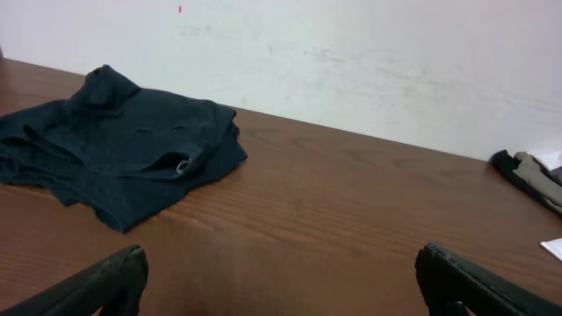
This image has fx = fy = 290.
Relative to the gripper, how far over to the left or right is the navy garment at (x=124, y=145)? 208 millimeters left
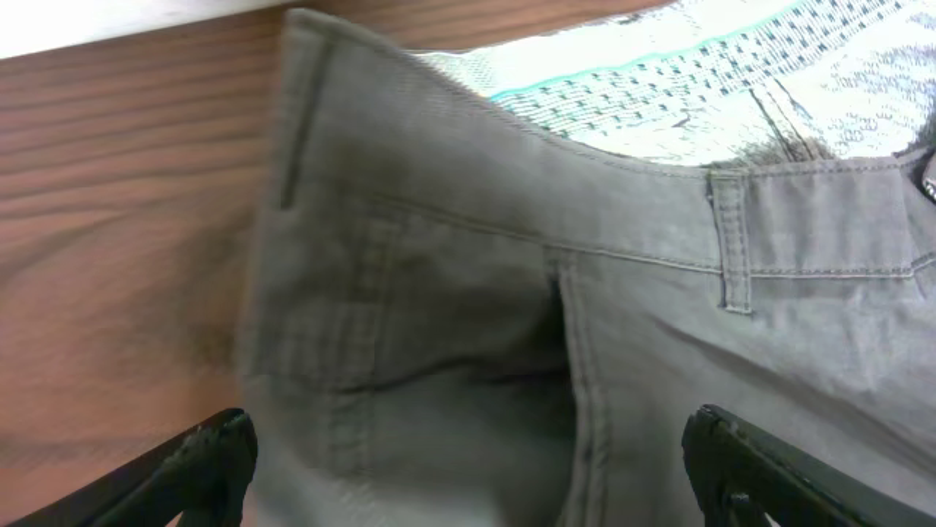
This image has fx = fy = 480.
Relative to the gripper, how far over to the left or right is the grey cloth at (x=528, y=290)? 20 millimeters right
